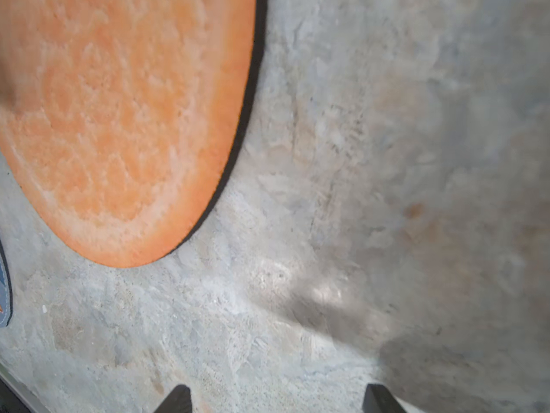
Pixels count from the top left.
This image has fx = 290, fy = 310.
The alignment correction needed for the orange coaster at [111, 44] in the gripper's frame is 7.0 centimetres to the left and 9.7 centimetres up.
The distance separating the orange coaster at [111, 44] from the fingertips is 14.1 centimetres.
